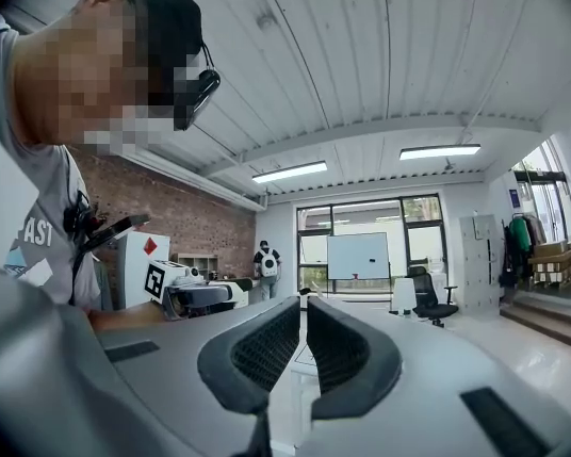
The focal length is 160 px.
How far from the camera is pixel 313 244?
407.9cm

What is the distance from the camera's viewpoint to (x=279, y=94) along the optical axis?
4.375 feet

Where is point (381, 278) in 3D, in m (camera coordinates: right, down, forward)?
(1.793, 0.977, 2.673)

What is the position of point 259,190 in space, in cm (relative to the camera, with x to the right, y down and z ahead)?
(-65.6, -94.4, 391.5)

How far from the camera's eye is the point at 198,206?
2.88 m

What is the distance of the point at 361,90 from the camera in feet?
3.82

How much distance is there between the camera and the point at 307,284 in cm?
402.2

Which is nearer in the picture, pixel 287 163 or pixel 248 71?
pixel 248 71

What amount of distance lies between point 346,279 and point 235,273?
2.43 m

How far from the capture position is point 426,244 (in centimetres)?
281.9

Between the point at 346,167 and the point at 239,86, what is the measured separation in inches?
87.55

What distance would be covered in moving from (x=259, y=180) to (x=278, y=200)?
5.448ft

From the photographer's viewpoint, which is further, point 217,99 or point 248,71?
point 217,99

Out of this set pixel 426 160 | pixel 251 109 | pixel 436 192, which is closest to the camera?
pixel 251 109

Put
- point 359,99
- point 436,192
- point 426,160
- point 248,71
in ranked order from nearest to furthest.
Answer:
point 248,71 < point 359,99 < point 426,160 < point 436,192

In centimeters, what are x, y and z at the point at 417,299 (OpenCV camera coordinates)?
(196.9, 114.0, 190.1)

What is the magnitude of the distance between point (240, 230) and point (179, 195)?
5.471ft

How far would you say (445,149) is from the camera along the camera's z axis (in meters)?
1.30

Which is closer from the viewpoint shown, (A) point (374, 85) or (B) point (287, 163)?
(A) point (374, 85)

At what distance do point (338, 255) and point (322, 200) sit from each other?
4.891 ft

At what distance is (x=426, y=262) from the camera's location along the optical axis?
276.7cm

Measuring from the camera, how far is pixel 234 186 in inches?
145.88

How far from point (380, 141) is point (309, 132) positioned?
1.06 meters
